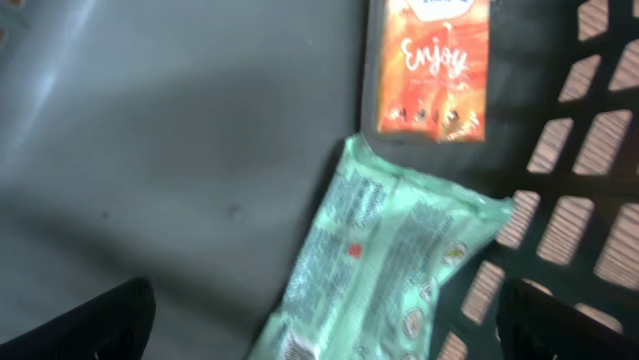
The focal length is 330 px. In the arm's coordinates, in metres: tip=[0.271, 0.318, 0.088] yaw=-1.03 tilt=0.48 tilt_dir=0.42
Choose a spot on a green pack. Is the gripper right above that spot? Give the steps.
Green pack: pixel (374, 259)
Where the gripper would land: (311, 260)
Offset right in the picture ≈ 0.027 m
Offset up in the picture ≈ 0.002 m
Picture right, in the arm's axes = (cos(yaw), sin(yaw)) = (cos(-1.03), sin(-1.03)) = (0.515, -0.857)
Picture up, in the arm's axes = (-sin(yaw), cos(yaw)) = (0.857, 0.515)
Move = offset right × picture right + offset up × picture up = 0.027 × (0.515, -0.857) + 0.002 × (0.857, 0.515) = (0.016, -0.022) m
Goal = tip + move = (0.271, 0.318) + (0.016, -0.022) = (0.287, 0.296) m
Distance to move = √(0.016² + (-0.022)²) = 0.027 m
Lined up (within 0.02 m)? 0.027 ≥ 0.02, so no
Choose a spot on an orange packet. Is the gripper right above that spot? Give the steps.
Orange packet: pixel (431, 66)
Where the gripper would land: (311, 260)
Offset right in the picture ≈ 0.049 m
Offset up in the picture ≈ 0.082 m
Picture right, in the arm's axes = (cos(yaw), sin(yaw)) = (cos(-1.03), sin(-1.03)) = (0.515, -0.857)
Picture up, in the arm's axes = (-sin(yaw), cos(yaw)) = (0.857, 0.515)
Move = offset right × picture right + offset up × picture up = 0.049 × (0.515, -0.857) + 0.082 × (0.857, 0.515) = (0.096, 0.000) m
Goal = tip + move = (0.271, 0.318) + (0.096, 0.000) = (0.367, 0.318) m
Distance to move = √(0.096² + 0.000²) = 0.096 m
Lined up (within 0.02 m)? 0.096 ≥ 0.02, so no
